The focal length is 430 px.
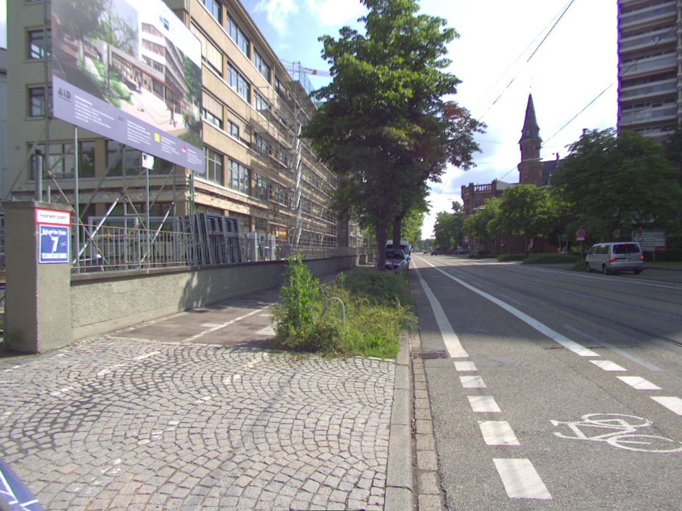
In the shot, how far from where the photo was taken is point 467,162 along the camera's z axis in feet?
84.2

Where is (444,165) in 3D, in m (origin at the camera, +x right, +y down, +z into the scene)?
(6.20, -5.25, 25.62)

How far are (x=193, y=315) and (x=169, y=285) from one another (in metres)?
0.78

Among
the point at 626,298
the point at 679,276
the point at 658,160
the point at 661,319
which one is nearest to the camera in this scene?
the point at 661,319

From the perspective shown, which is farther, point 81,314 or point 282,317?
point 282,317

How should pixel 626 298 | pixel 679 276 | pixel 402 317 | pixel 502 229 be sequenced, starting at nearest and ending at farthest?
pixel 402 317, pixel 626 298, pixel 679 276, pixel 502 229

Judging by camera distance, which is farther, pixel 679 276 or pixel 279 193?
pixel 279 193

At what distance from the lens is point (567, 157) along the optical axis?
34635 millimetres

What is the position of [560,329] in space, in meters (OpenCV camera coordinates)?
(3.78, 1.25, 7.43)

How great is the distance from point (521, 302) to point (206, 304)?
8.00m

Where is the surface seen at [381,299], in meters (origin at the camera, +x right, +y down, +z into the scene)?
(0.89, 0.95, 9.53)

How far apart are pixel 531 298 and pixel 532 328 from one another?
4.91m

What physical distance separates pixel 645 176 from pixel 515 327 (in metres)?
30.0

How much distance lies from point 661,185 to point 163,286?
114 ft

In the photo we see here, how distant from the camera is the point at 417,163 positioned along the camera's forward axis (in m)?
15.6

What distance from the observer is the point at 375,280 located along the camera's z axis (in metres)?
11.4

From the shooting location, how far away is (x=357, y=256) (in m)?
41.8

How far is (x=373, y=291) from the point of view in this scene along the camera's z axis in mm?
10756

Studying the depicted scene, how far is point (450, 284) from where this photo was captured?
756 inches

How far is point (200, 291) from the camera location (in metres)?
10.0

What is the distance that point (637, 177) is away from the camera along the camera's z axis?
3031 centimetres

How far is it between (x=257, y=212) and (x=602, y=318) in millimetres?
34452
